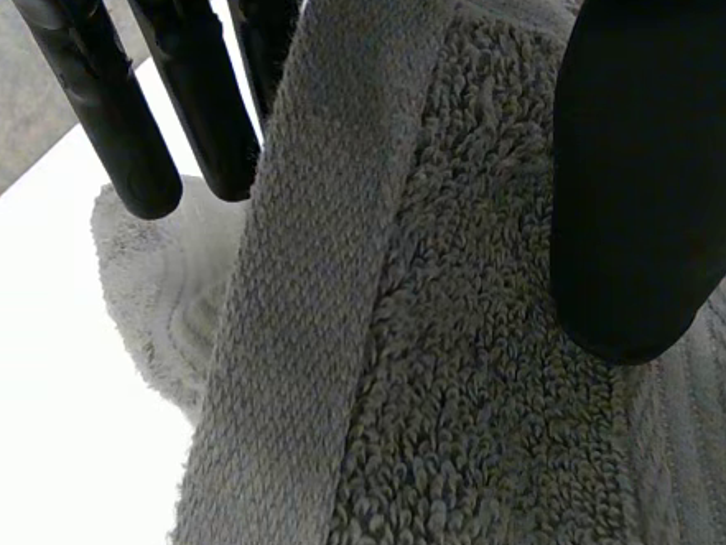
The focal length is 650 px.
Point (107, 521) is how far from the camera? 10.1 inches
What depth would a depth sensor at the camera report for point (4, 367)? 13.9 inches
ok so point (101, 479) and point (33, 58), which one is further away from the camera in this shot point (33, 58)
